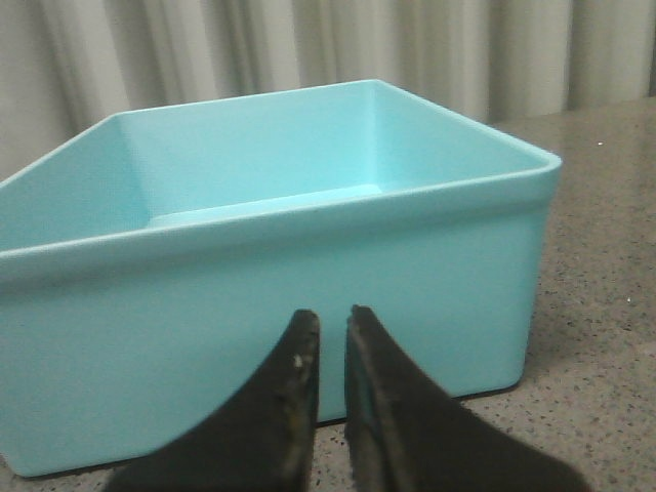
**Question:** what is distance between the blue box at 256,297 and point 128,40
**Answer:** Around 53 cm

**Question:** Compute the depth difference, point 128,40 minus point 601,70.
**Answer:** Around -13 cm

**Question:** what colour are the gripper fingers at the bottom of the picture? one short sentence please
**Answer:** the gripper fingers are black or very dark grey.

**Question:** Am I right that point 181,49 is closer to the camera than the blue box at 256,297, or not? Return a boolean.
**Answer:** False

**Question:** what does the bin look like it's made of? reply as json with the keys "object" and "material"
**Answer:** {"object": "bin", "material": "plastic"}

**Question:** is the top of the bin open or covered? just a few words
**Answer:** open, no lid on

